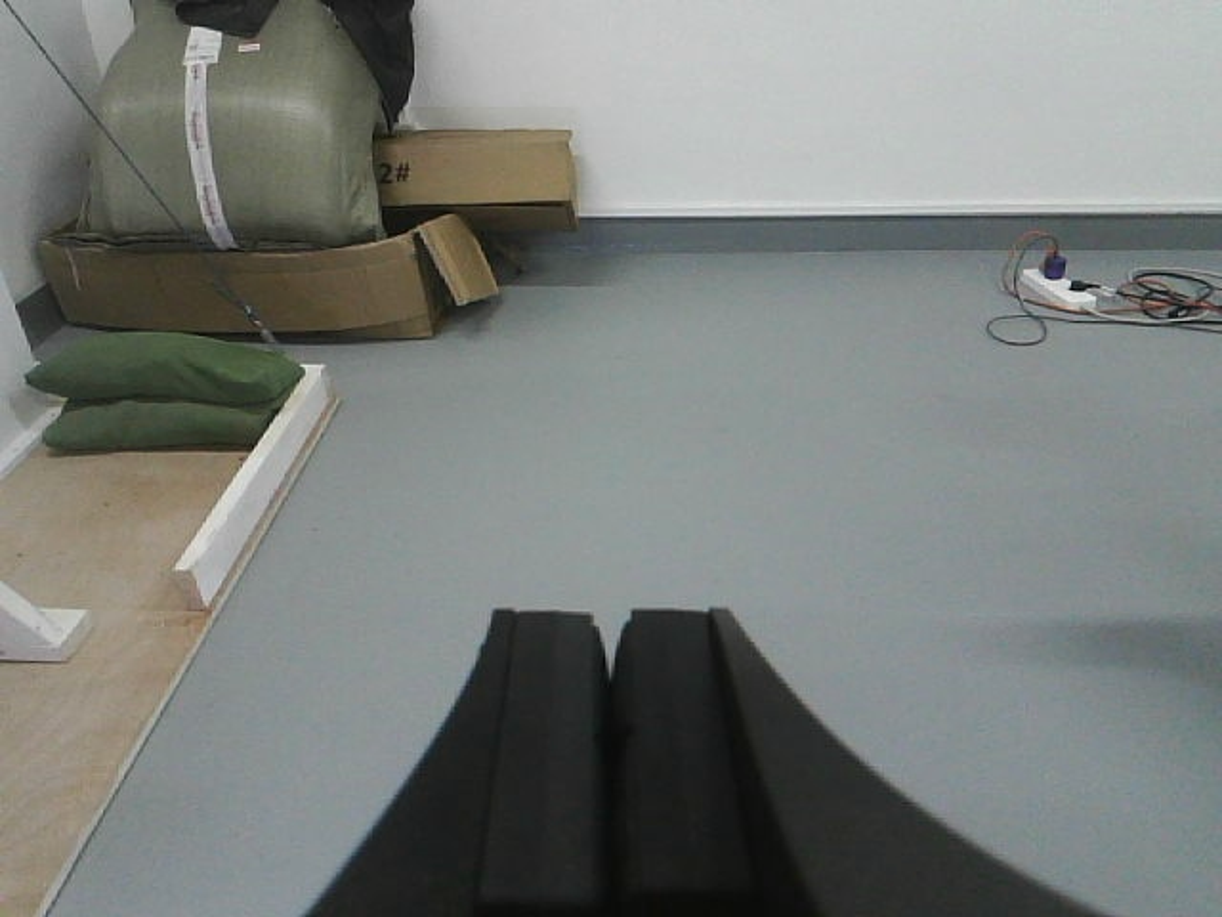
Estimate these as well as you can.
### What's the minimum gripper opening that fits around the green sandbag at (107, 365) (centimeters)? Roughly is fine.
13

